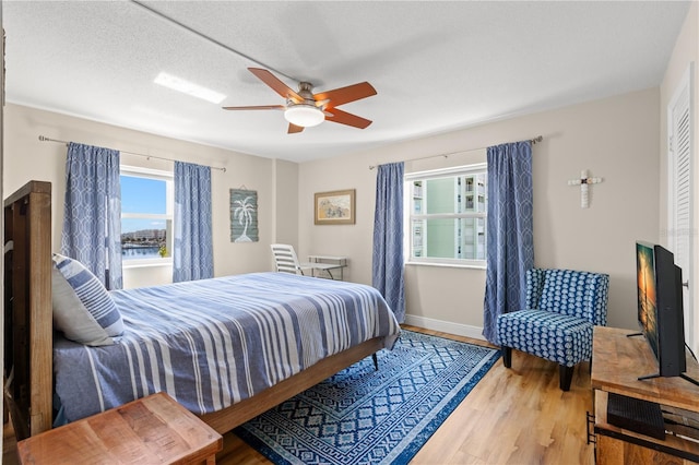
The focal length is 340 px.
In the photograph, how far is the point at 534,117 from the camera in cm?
332

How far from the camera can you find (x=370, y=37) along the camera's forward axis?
2.03m

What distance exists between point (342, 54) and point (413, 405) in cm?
238

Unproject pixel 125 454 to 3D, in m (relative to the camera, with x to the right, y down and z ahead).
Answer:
(-0.71, 0.70, 1.08)

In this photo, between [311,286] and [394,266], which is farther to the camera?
[394,266]

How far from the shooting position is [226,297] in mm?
2408

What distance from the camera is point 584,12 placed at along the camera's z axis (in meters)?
1.83

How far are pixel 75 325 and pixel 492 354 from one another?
3.18m

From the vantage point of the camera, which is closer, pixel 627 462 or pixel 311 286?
pixel 627 462

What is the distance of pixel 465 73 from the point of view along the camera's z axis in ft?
8.21

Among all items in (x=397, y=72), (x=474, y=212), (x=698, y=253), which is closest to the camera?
(x=698, y=253)

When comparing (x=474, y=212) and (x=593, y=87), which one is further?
(x=474, y=212)

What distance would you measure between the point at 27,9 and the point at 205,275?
302 centimetres

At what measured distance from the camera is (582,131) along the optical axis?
307 centimetres

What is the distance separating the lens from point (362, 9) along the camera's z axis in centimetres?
179

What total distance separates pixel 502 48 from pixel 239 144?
3.29 m

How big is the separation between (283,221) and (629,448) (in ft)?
15.3

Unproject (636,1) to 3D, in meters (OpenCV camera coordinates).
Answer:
(1.47, -1.19, 1.75)

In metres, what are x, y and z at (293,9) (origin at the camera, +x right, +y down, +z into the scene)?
(-0.29, -1.17, 1.79)

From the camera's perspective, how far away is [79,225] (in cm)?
330

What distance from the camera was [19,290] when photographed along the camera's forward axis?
1.36 meters

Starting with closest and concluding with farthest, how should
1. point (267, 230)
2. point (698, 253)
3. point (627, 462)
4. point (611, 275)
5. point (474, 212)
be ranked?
1. point (627, 462)
2. point (698, 253)
3. point (611, 275)
4. point (474, 212)
5. point (267, 230)

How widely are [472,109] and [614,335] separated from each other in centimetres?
226
